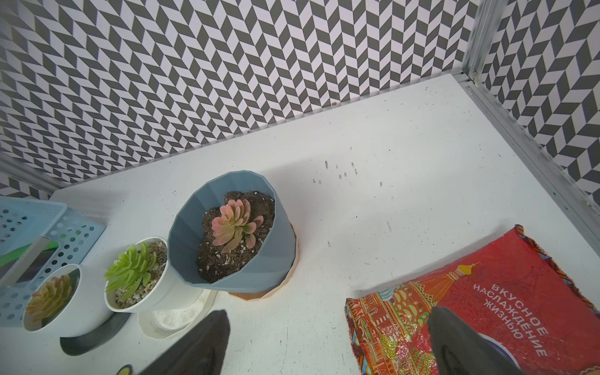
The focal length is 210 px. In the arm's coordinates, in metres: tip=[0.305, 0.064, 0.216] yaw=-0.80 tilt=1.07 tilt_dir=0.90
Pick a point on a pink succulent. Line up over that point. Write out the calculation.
Pink succulent: pixel (232, 225)
Going straight down, the gripper lands at: (350, 335)
Gap right in the image ≈ -0.118 m
Gap up in the image ≈ 0.095 m
Image right, in the arm's axes = (cos(yaw), sin(yaw)) = (cos(-0.80), sin(-0.80)) = (0.697, -0.717)
Image up, in the arm's axes = (-sin(yaw), cos(yaw)) = (0.717, 0.697)
Move = gap right · image right + gap up · image up = -0.118 · (0.697, -0.717) + 0.095 · (0.717, 0.697) = (-0.014, 0.151) m
New position = tip + move = (0.305, 0.064) + (-0.014, 0.151) = (0.291, 0.215) m
Distance to move = √((-0.014)² + 0.151²) = 0.152 m
Lined up before the move (within 0.02 m)? 0.152 ≥ 0.02, so no
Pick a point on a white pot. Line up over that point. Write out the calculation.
White pot: pixel (172, 294)
Going straight down, the gripper lands at: (350, 335)
Gap right in the image ≈ -0.225 m
Gap up in the image ≈ 0.039 m
Image right, in the arm's axes = (cos(yaw), sin(yaw)) = (cos(-0.80), sin(-0.80)) = (0.697, -0.717)
Image up, in the arm's axes = (-sin(yaw), cos(yaw)) = (0.717, 0.697)
Move = gap right · image right + gap up · image up = -0.225 · (0.697, -0.717) + 0.039 · (0.717, 0.697) = (-0.129, 0.189) m
New position = tip + move = (0.305, 0.064) + (-0.129, 0.189) = (0.176, 0.253) m
Distance to move = √((-0.129)² + 0.189²) = 0.229 m
Lined up before the move (within 0.02 m)? 0.229 ≥ 0.02, so no
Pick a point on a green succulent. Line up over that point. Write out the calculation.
Green succulent: pixel (128, 274)
Going straight down, the gripper lands at: (350, 335)
Gap right in the image ≈ -0.260 m
Gap up in the image ≈ 0.055 m
Image right, in the arm's axes = (cos(yaw), sin(yaw)) = (cos(-0.80), sin(-0.80)) = (0.697, -0.717)
Image up, in the arm's axes = (-sin(yaw), cos(yaw)) = (0.717, 0.697)
Move = gap right · image right + gap up · image up = -0.260 · (0.697, -0.717) + 0.055 · (0.717, 0.697) = (-0.142, 0.225) m
New position = tip + move = (0.305, 0.064) + (-0.142, 0.225) = (0.163, 0.289) m
Distance to move = √((-0.142)² + 0.225²) = 0.266 m
Lined up before the move (within 0.02 m)? 0.266 ≥ 0.02, so no
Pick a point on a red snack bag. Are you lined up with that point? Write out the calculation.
Red snack bag: pixel (517, 301)
Going straight down, the gripper lands at: (350, 335)
Gap right in the image ≈ 0.166 m
Gap up in the image ≈ 0.026 m
Image right, in the arm's axes = (cos(yaw), sin(yaw)) = (cos(-0.80), sin(-0.80)) = (0.697, -0.717)
Image up, in the arm's axes = (-sin(yaw), cos(yaw)) = (0.717, 0.697)
Move = gap right · image right + gap up · image up = 0.166 · (0.697, -0.717) + 0.026 · (0.717, 0.697) = (0.134, -0.101) m
New position = tip + move = (0.305, 0.064) + (0.134, -0.101) = (0.439, -0.037) m
Distance to move = √(0.134² + (-0.101)²) = 0.168 m
Lined up (within 0.02 m)? 0.168 ≥ 0.02, so no
